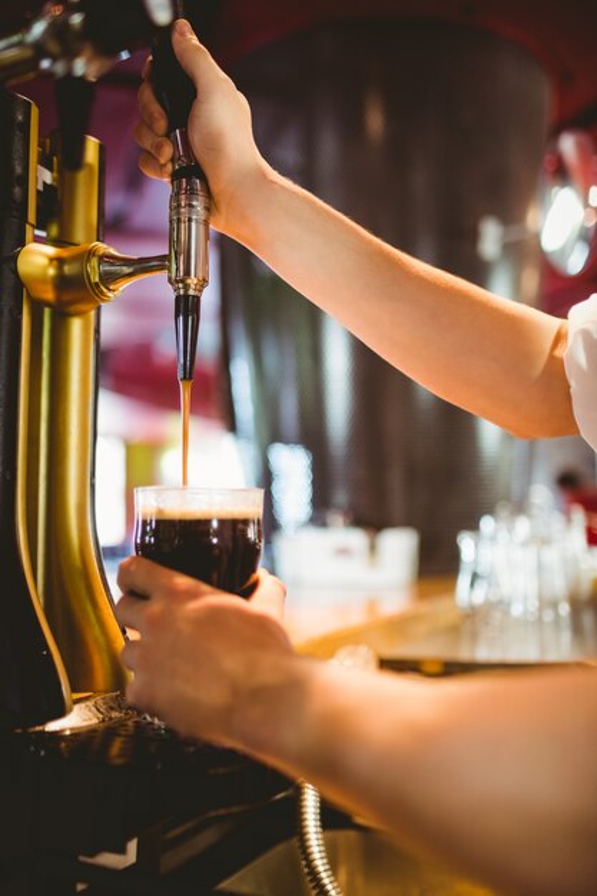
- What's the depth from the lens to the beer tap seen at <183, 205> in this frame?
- 0.885 m
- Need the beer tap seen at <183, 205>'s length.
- 0.243 m
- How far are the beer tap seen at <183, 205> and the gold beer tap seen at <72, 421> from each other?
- 0.172 m
